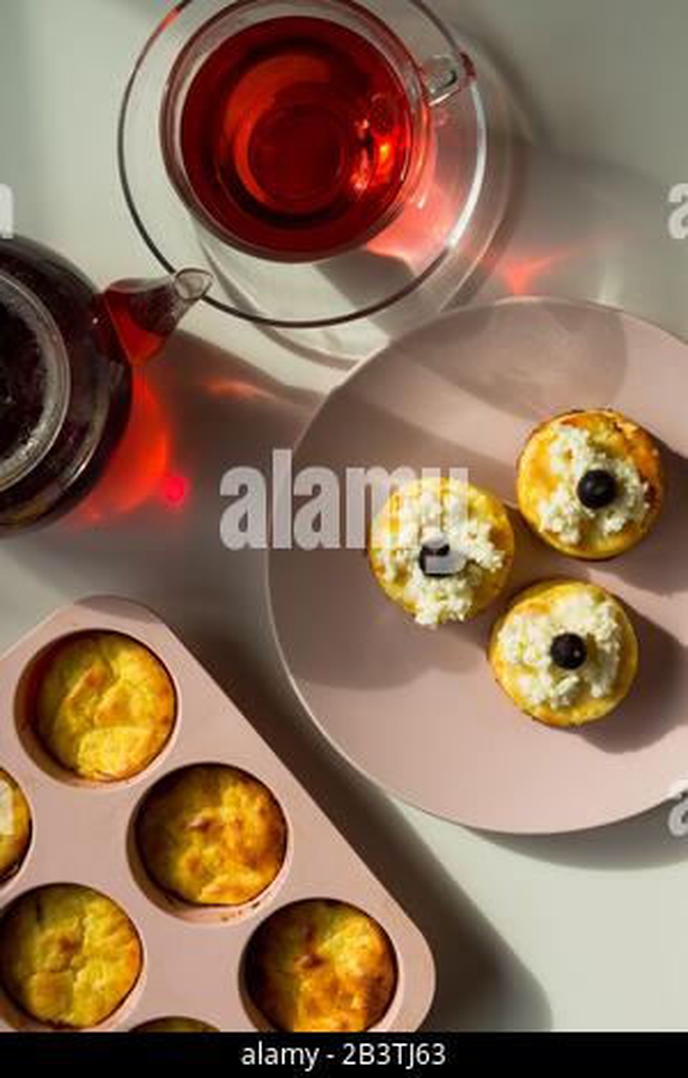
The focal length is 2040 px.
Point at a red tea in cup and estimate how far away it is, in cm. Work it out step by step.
Pixel: (294, 136)
Edges: (163, 145), (425, 127)
Apparent size = √((425 - 163)² + (145 - 127)²) = 263 px
Physical size ≈ 10.9 cm
Depth = focal length × physical size / apparent size = 2040 × 10.9 / 263 = 84.5 cm
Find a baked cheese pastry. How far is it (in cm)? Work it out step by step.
Pixel: (590, 485)
Edges: (560, 416), (622, 553)
Apparent size = √((622 - 560)² + (553 - 416)²) = 150 px
Physical size ≈ 6.3 cm
Depth = focal length × physical size / apparent size = 2040 × 6.3 / 150 = 85.7 cm
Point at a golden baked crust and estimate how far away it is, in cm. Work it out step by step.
Pixel: (104, 707)
Edges: (92, 634), (115, 780)
Apparent size = √((115 - 92)² + (780 - 634)²) = 148 px
Physical size ≈ 6.5 cm
Depth = focal length × physical size / apparent size = 2040 × 6.5 / 148 = 89.6 cm
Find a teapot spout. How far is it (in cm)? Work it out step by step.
Pixel: (152, 310)
Edges: (118, 336), (205, 271)
Apparent size = √((205 - 118)² + (336 - 271)²) = 109 px
Physical size ≈ 4.4 cm
Depth = focal length × physical size / apparent size = 2040 × 4.4 / 109 = 82.3 cm
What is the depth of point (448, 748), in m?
0.881
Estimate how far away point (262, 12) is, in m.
0.844
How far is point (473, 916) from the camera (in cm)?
90.4
